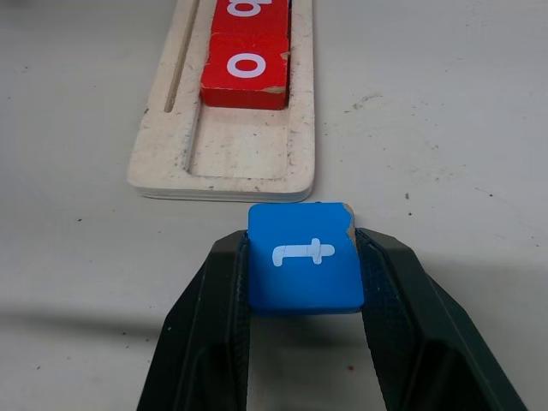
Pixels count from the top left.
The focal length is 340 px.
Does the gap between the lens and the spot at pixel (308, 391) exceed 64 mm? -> yes
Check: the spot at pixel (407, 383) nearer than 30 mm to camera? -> no
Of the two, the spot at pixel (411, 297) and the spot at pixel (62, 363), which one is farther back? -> spot at pixel (62, 363)
